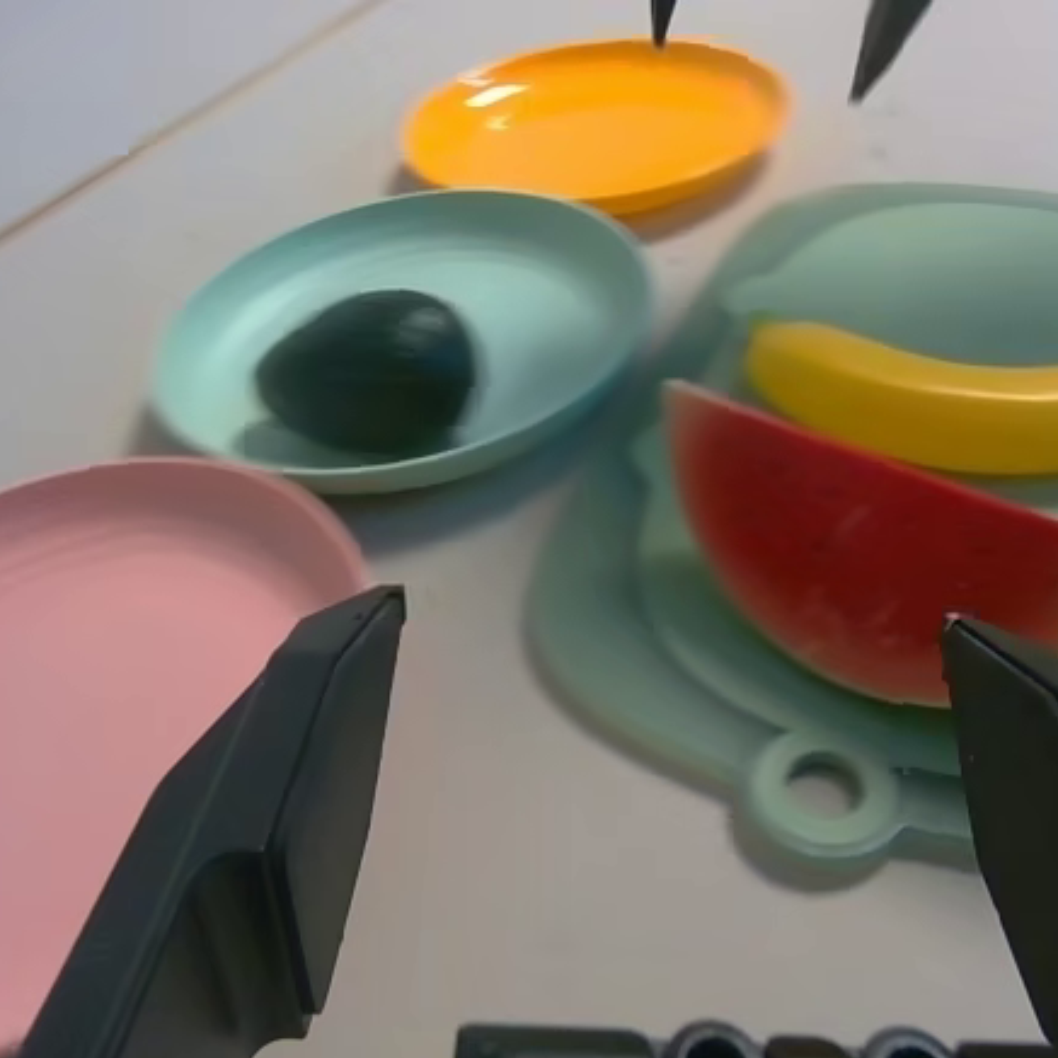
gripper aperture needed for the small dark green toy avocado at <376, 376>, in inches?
2.9
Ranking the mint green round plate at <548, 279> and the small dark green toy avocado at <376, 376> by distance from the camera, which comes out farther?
mint green round plate
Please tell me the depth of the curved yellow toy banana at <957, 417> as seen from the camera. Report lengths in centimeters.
29.1
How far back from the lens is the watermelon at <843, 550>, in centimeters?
22.3
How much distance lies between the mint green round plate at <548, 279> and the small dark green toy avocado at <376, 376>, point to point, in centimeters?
13.0
